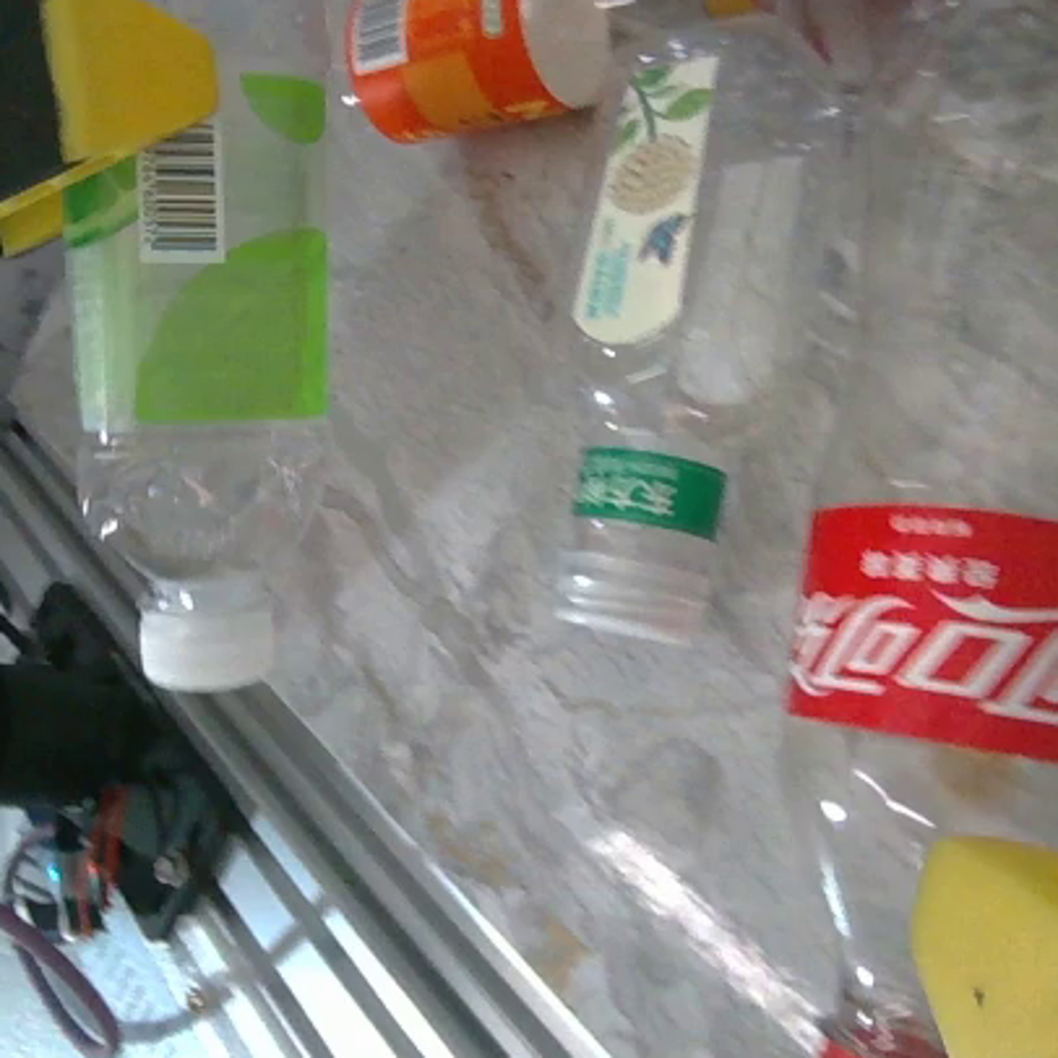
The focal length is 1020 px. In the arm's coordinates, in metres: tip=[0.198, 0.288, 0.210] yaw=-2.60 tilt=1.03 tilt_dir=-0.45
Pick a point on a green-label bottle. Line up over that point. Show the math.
Green-label bottle: at (209, 272)
Where the gripper would land: (1006, 878)
Offset right in the picture ≈ -0.087 m
Offset up in the picture ≈ 0.121 m
Picture right, in the arm's axes = (cos(yaw), sin(yaw)) = (cos(-2.60), sin(-2.60)) = (-0.857, -0.516)
Picture up, in the arm's axes = (-sin(yaw), cos(yaw)) = (0.516, -0.857)
Move = offset right * picture right + offset up * picture up = -0.087 * (-0.857, -0.516) + 0.121 * (0.516, -0.857) = (0.137, -0.059) m
New position = tip + move = (0.198, 0.288) + (0.137, -0.059) = (0.335, 0.229) m
Length of the move = sqrt(0.137^2 + (-0.059)^2) = 0.149 m
Lined up before moving (within 0.02 m)? 0.149 >= 0.02, so no
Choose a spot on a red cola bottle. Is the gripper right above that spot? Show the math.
Red cola bottle: at (955, 639)
Where the gripper would land: (1006, 878)
Offset right in the picture ≈ 0.015 m (measured parallel to the ground, though from here the point appears left of the landing spot)
Offset up in the picture ≈ 0.042 m
Picture right, in the arm's axes = (cos(yaw), sin(yaw)) = (cos(-2.60), sin(-2.60)) = (-0.857, -0.516)
Picture up, in the arm's axes = (-sin(yaw), cos(yaw)) = (0.516, -0.857)
Move = offset right * picture right + offset up * picture up = 0.015 * (-0.857, -0.516) + 0.042 * (0.516, -0.857) = (0.009, -0.044) m
New position = tip + move = (0.198, 0.288) + (0.009, -0.044) = (0.207, 0.244) m
Length of the move = sqrt(0.009^2 + (-0.044)^2) = 0.045 m
Lined up (within 0.02 m)? 0.045 >= 0.02, so no
